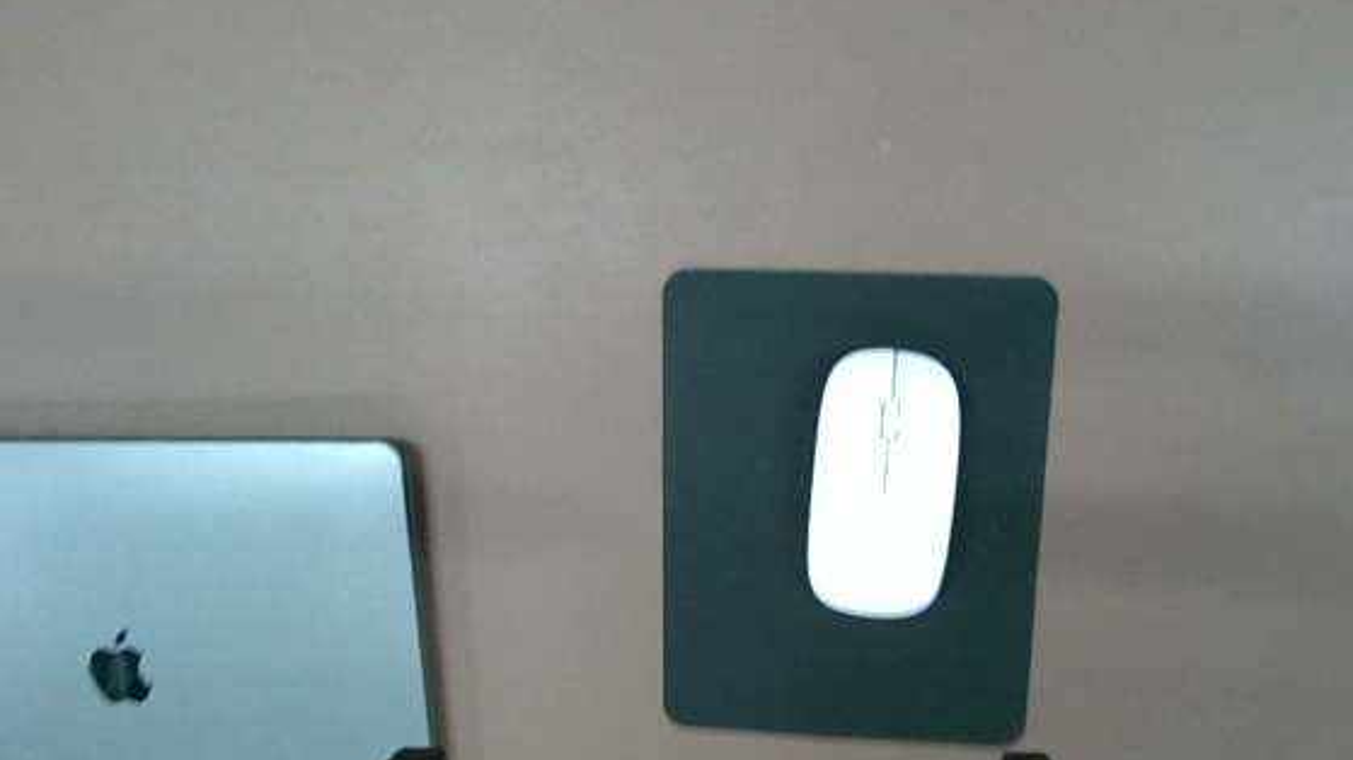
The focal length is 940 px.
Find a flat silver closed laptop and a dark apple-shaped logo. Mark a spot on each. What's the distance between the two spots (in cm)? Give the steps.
Flat silver closed laptop: pixel (206, 642), depth ≈ 43.8 cm
Dark apple-shaped logo: pixel (122, 666), depth ≈ 44.4 cm
Difference in the image plane ≈ 4.7 cm
Depth difference = 44.4 - 43.8 = 0.6 cm
Straight-line distance = √(difference in the image plane² + depth difference²) = √(4.7² + 0.6²) = 4.7 cm
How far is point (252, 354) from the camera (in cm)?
42.0
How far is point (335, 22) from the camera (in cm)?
38.9
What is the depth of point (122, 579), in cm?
43.6
